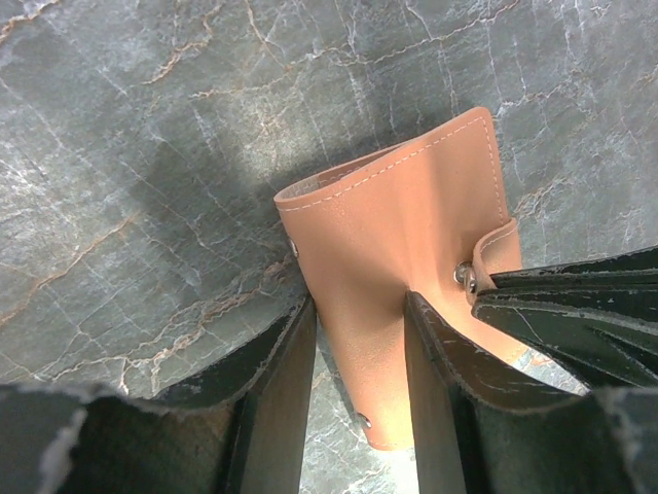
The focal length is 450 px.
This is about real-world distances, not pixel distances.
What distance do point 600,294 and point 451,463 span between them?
2.82 inches

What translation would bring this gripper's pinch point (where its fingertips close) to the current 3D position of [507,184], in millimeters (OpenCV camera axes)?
(60, -43, 20)

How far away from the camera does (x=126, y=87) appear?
118 mm

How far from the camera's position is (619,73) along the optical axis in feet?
0.570

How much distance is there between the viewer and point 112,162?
12.2 centimetres

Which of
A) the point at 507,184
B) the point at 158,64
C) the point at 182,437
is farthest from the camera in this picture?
the point at 507,184

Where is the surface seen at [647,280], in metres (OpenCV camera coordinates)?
(0.080, 0.008, 0.106)

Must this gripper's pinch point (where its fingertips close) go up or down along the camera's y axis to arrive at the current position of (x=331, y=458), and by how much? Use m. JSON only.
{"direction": "down", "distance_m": 0.065}

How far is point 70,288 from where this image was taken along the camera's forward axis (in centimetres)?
12.7

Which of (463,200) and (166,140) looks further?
(463,200)

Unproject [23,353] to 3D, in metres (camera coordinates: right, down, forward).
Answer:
(-0.083, 0.029, 0.127)

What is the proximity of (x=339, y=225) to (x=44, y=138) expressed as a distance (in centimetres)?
7.7

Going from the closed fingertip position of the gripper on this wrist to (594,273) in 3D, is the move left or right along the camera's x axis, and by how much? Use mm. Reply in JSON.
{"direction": "right", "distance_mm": 63}

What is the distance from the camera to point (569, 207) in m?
0.184

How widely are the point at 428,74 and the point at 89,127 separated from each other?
0.101 metres

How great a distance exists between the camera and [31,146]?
115 mm

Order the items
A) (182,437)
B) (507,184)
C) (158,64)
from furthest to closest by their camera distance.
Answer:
(507,184) → (158,64) → (182,437)

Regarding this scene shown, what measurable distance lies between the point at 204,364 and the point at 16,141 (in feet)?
0.263

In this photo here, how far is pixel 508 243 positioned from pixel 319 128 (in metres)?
0.079

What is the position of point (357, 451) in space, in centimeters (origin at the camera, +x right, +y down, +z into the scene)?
(1.2, 8.3, 17.9)

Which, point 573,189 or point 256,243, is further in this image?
point 573,189

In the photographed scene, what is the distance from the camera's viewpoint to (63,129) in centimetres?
11.6

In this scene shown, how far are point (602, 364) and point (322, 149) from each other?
106 millimetres

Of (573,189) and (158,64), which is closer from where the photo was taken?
(158,64)

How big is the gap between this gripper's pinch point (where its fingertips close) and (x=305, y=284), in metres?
0.018

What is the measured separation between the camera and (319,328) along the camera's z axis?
15.8cm

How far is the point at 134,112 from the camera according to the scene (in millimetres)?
120
